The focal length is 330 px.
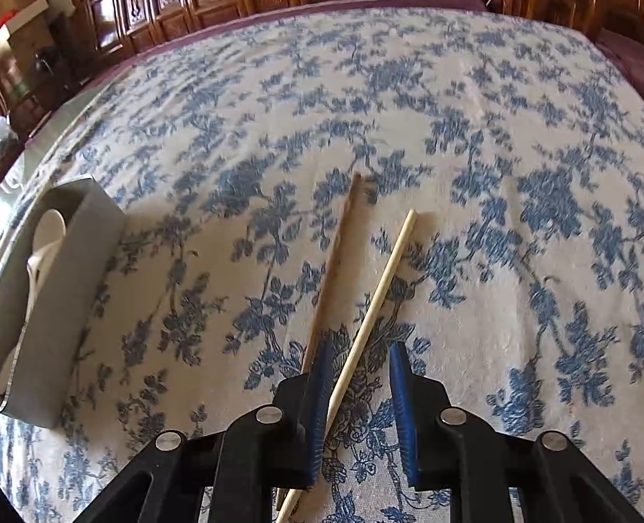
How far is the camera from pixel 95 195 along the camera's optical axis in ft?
0.725

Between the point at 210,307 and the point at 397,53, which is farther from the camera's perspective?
the point at 397,53

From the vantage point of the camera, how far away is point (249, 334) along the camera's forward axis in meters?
0.179

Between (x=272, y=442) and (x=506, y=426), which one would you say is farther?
(x=506, y=426)

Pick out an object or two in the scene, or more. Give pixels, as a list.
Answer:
- tray (66, 280)

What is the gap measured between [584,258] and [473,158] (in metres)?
0.106

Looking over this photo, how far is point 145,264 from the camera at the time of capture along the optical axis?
0.751ft

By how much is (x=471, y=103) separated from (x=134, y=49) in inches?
66.93

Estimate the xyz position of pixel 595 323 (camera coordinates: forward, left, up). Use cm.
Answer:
(13.4, -14.8, -3.3)

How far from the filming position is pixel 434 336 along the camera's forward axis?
6.13 inches

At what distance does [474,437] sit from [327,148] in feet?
0.751

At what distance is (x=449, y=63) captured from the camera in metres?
0.298

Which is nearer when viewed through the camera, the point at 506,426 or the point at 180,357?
the point at 506,426

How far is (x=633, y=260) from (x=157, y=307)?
0.318 meters

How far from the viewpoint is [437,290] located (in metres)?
0.169

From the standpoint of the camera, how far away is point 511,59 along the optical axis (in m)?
0.292

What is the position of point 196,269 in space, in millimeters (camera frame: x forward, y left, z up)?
(213, 85, -5)

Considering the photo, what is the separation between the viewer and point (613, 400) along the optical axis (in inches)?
4.31
